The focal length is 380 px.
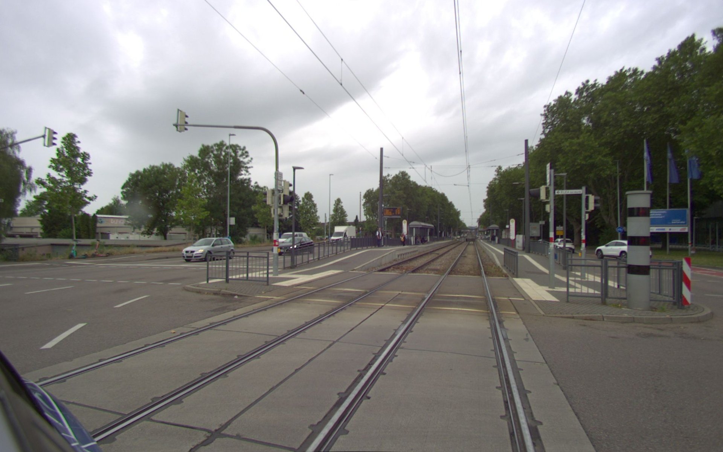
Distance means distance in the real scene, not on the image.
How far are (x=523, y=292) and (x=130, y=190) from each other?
65.3 meters

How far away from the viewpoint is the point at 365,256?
22.5 meters

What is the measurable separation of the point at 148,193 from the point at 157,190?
4.58 ft

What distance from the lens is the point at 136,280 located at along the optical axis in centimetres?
1351

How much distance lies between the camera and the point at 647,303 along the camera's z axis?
7809 mm

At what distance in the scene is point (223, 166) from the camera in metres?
59.0

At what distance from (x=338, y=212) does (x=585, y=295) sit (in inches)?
2536

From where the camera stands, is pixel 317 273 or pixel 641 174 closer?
pixel 317 273

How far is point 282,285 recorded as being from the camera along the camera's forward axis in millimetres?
11217

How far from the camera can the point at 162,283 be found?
12382 mm

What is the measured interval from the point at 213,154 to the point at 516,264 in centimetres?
5429

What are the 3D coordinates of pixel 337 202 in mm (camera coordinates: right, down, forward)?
(-3513, -4346, 73760)

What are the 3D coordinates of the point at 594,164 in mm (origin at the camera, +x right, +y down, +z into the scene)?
(24900, -6127, 39184)

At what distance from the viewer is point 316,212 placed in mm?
62278

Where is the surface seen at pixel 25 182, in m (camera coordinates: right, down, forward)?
(-38.13, -4.72, 43.31)

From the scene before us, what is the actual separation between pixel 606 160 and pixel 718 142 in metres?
9.70

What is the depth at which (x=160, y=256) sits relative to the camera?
27985mm

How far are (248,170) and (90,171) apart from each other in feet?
111

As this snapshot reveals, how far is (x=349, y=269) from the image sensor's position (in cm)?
1705

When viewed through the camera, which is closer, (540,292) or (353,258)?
(540,292)

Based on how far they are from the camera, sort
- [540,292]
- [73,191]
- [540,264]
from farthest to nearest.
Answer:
[73,191], [540,264], [540,292]

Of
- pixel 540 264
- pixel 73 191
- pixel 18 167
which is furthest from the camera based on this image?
pixel 18 167

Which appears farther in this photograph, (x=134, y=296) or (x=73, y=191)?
(x=73, y=191)
